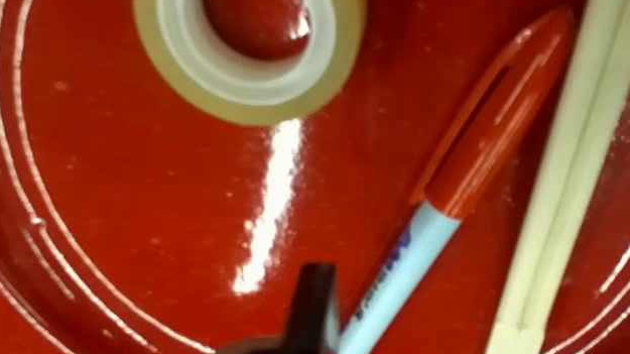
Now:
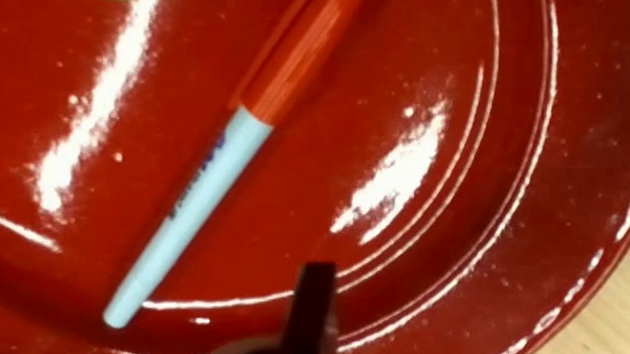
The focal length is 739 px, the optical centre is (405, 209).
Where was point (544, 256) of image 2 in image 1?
out of view
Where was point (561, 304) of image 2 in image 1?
out of view
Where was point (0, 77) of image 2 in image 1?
[177, 218]
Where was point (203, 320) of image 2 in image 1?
out of view
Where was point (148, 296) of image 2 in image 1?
out of view
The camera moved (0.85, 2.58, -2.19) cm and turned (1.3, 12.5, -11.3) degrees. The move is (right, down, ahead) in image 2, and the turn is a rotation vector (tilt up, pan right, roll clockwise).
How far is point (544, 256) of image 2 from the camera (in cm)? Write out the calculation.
In image 1: out of view, so can't triangulate
Depth ~ 21.4 cm
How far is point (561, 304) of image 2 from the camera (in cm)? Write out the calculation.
In image 1: out of view, so can't triangulate
Depth ~ 21.9 cm
